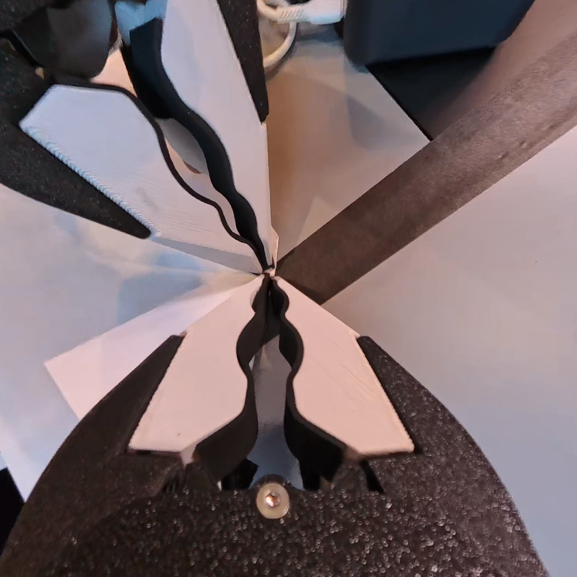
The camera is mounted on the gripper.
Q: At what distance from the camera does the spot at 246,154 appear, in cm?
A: 11.1 centimetres
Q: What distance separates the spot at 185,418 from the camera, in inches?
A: 2.6 inches
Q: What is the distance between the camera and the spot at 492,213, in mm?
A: 147 millimetres
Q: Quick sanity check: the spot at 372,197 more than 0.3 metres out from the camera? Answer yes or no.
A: no
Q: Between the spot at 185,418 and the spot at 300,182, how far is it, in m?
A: 0.130 metres
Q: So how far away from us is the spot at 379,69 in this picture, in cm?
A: 16.1 centimetres
